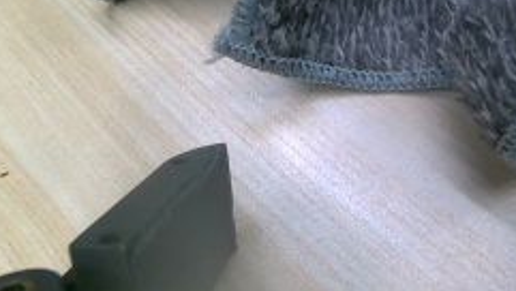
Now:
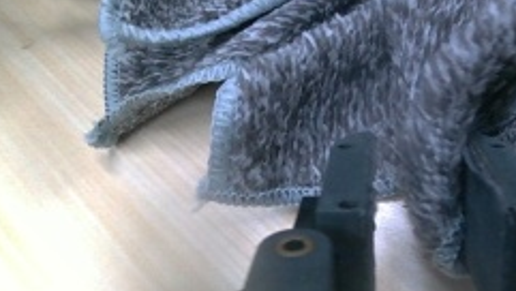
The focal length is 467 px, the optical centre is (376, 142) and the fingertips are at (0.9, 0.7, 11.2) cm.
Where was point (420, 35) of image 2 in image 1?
out of view
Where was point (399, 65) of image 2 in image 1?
out of view
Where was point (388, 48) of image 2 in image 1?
out of view
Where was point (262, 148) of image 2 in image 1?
[291, 8]
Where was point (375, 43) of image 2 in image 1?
out of view
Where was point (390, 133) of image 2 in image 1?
[421, 28]
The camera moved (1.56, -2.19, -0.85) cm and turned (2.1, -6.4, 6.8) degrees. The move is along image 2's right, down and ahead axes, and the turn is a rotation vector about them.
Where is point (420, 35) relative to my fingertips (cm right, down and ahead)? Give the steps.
Same point in image 1: out of view, so can't triangulate
Depth by eye ≈ 11.4 cm
Right of the camera = (x − centre x) × depth / focal length = (420 − 376) × 11.4 / 467 = 1.1 cm
Down from the camera = (y − centre y) × depth / focal length = (35 − 142) × 11.4 / 467 = -2.6 cm
From the fingertips = (right, down, depth) − fingertips = (1.1, -2.6, 11.4) − (0.9, 0.7, 11.2) = (0.2, -3.3, 0.2) cm
Between the fingers? no
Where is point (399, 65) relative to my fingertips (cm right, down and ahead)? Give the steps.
Same point in image 1: out of view, so can't triangulate
Depth by eye ≈ 11.2 cm
Right of the camera = (x − centre x) × depth / focal length = (399 − 376) × 11.2 / 467 = 0.6 cm
Down from the camera = (y − centre y) × depth / focal length = (65 − 142) × 11.2 / 467 = -1.8 cm
From the fingertips = (right, down, depth) − fingertips = (0.6, -1.8, 11.2) − (0.9, 0.7, 11.2) = (-0.3, -2.5, 0.0) cm
Between the fingers? no
